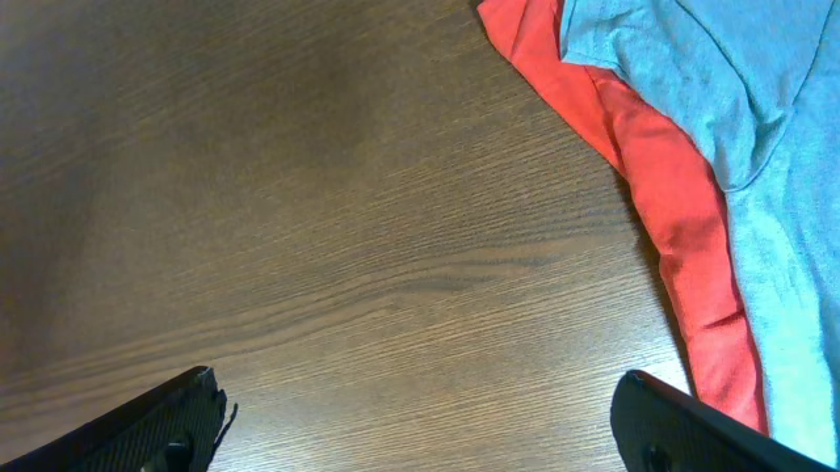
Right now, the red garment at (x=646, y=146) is 19.5 cm from the gripper tips.
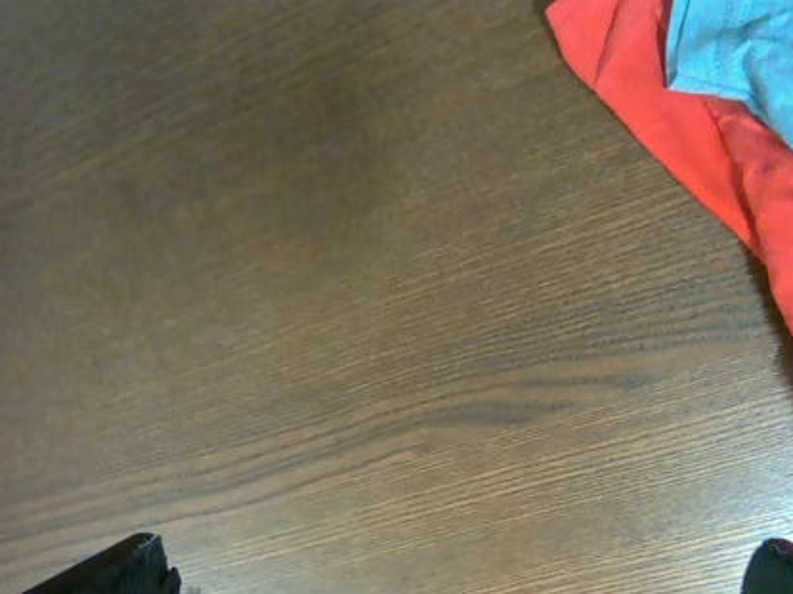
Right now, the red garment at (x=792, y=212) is 19.5 cm from the gripper tips.
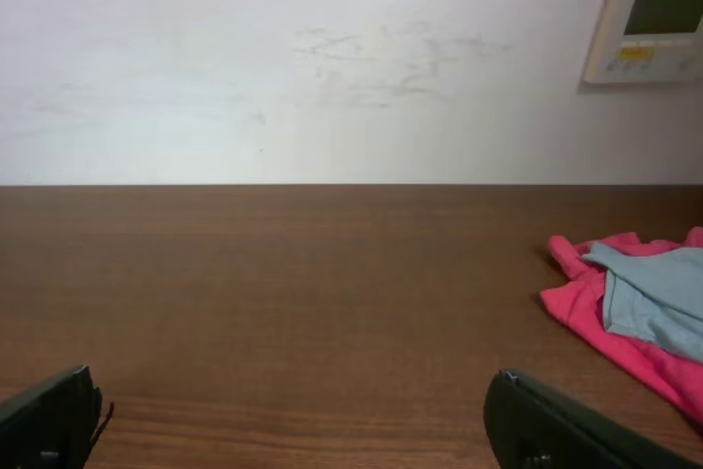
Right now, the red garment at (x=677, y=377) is 33.2 cm from the gripper tips.
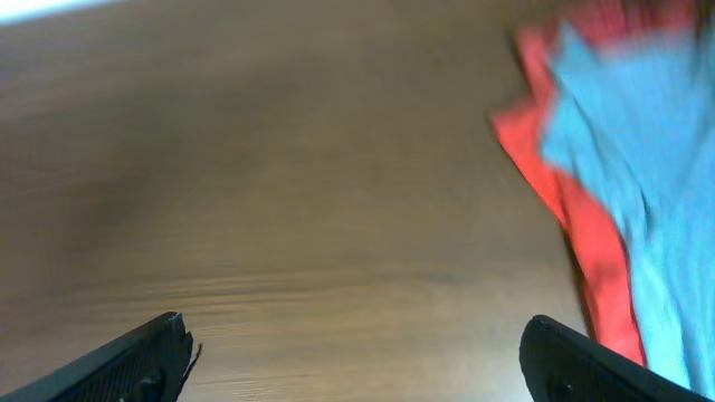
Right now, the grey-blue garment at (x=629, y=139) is 36.3 cm from the gripper tips.
